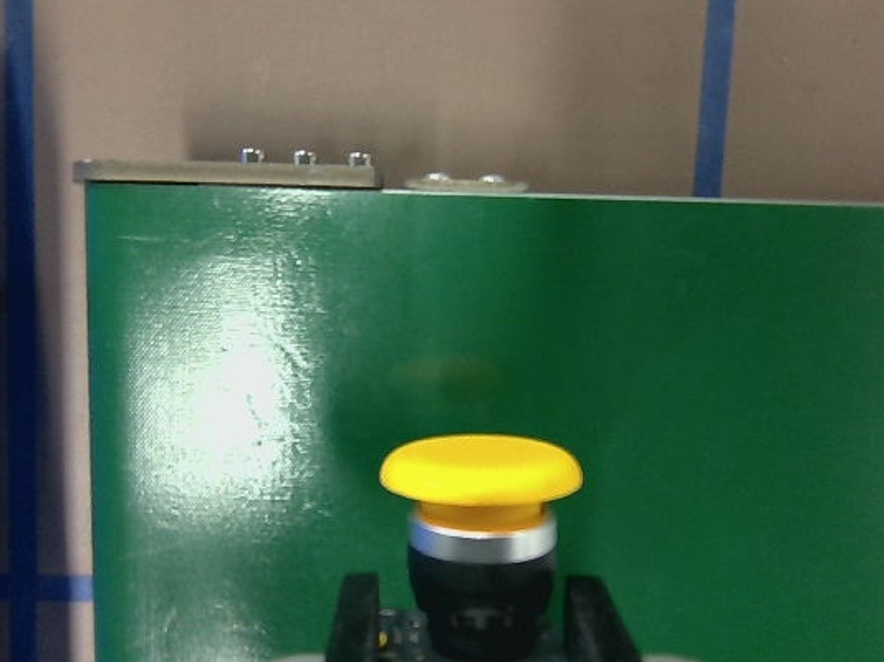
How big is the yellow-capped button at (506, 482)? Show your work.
Real size ≈ 4.1 cm
Opposite edges: (381, 482), (580, 482)
Size in the image = 580 − 381 = 199 px
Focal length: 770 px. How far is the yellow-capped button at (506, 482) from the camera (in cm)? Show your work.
Distance from the camera = focal length × real size ÷ size in the image = 770 × 4.1 ÷ 199 = 15.9 cm
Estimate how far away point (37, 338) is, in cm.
27.2
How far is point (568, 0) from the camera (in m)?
0.264
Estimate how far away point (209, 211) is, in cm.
20.0
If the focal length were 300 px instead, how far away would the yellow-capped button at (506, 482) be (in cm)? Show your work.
Distance from the camera = focal length × real size ÷ size in the image = 300 × 4.1 ÷ 199 = 6.2 cm
